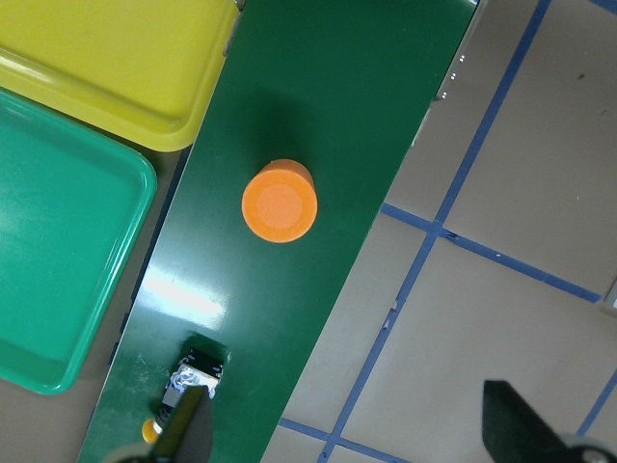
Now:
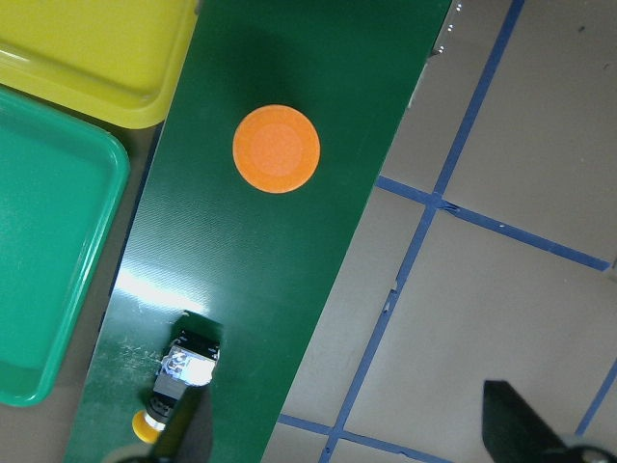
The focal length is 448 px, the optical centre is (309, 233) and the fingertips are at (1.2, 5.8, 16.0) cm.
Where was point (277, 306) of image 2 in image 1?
[277, 333]
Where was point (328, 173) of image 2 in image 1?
[328, 217]
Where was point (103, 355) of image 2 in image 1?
[120, 367]
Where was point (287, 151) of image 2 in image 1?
[288, 208]
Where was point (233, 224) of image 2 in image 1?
[241, 261]
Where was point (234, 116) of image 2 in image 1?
[248, 165]
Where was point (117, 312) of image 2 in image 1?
[134, 329]
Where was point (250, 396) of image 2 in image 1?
[248, 412]
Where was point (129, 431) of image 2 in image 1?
[139, 436]
